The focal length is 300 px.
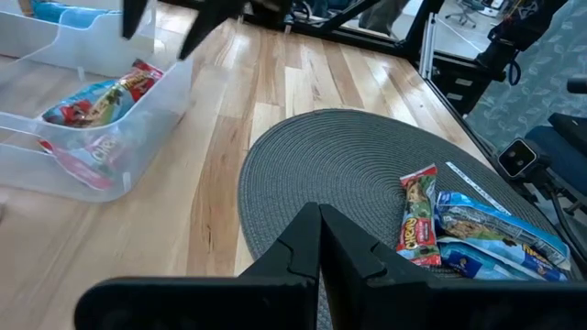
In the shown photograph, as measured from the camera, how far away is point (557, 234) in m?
0.346

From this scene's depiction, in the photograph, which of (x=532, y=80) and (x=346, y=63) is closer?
(x=346, y=63)

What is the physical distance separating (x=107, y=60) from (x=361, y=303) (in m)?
0.421

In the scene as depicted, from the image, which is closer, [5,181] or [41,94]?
[5,181]

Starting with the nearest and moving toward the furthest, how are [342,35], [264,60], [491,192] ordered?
[491,192]
[264,60]
[342,35]

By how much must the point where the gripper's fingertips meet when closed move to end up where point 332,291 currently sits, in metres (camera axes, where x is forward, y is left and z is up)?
(-0.027, 0.000, -0.015)

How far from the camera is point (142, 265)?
21.4 centimetres

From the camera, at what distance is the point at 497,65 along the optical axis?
2.570 feet

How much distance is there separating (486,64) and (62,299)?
96.0 cm

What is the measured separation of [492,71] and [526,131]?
177.6 cm

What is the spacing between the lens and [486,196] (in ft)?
1.229

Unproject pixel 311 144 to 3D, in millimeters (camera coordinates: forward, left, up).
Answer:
(373, -19, 29)

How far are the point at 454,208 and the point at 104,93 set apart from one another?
0.379 metres

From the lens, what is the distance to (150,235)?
23.3 cm

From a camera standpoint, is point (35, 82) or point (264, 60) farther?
point (264, 60)

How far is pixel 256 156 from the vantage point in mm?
332

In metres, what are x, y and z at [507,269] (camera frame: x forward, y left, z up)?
(0.274, -0.197, -0.096)

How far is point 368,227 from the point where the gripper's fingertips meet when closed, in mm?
195

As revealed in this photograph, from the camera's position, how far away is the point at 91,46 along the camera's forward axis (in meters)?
0.348

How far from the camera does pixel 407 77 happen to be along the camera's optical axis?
0.643 m

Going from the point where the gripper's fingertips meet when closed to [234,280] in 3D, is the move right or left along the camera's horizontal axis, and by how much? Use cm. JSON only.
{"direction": "left", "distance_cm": 1.7}

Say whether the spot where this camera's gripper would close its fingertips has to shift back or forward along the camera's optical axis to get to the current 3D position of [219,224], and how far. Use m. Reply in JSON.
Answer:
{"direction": "forward", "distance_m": 0.146}

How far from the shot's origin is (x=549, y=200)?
0.380 meters

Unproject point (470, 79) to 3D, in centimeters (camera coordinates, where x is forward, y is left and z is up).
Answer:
(79.2, -46.7, 23.7)

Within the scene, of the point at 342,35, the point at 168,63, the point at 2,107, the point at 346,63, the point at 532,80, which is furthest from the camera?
the point at 532,80

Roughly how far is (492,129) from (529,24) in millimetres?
1970

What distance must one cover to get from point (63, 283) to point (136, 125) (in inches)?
4.76
